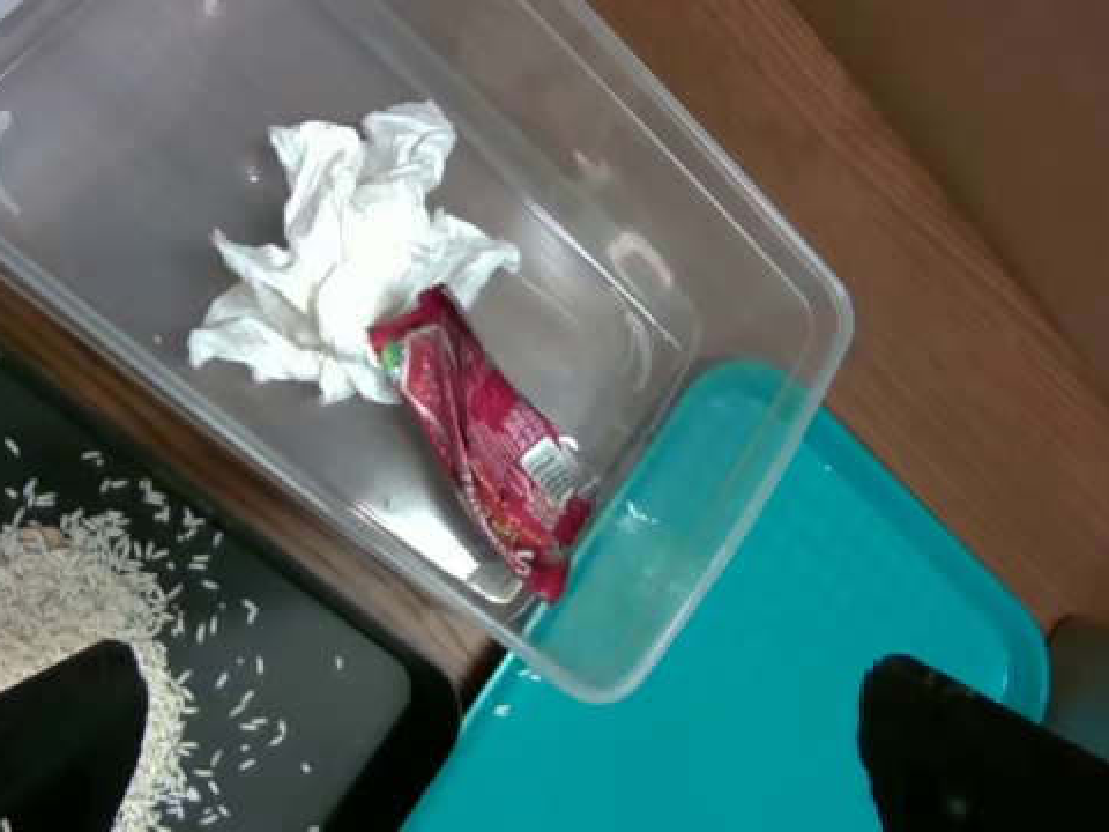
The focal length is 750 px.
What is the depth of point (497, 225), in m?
0.35
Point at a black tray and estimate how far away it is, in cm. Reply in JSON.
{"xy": [368, 712], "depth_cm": 31.6}
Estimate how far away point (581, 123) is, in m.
0.31
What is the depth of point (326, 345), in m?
0.28
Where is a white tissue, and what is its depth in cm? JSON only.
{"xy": [373, 250], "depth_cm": 27.5}
